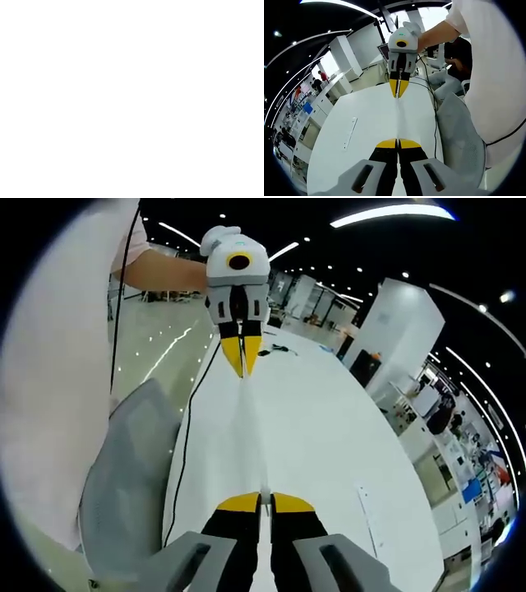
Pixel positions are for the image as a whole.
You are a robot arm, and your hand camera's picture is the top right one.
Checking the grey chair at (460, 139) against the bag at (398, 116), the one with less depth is the grey chair.
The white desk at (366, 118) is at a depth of 61 centimeters.
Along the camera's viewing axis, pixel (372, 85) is 277 centimeters out.
